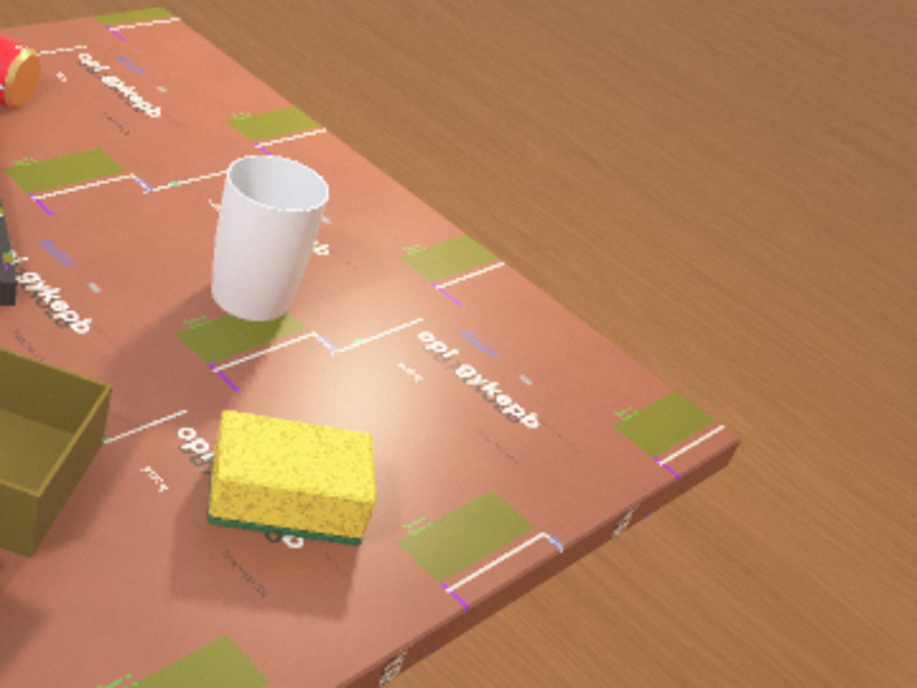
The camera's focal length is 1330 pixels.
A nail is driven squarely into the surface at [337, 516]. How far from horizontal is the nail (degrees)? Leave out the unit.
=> 0
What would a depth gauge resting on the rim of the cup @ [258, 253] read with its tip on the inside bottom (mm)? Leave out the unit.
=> 95
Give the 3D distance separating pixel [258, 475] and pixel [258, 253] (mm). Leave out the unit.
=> 201
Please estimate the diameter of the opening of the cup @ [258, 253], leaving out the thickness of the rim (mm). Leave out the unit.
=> 70
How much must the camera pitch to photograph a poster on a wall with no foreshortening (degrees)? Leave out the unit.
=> 34
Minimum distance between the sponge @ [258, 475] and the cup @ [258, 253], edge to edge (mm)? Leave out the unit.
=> 145
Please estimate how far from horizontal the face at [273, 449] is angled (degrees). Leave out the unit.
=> 0
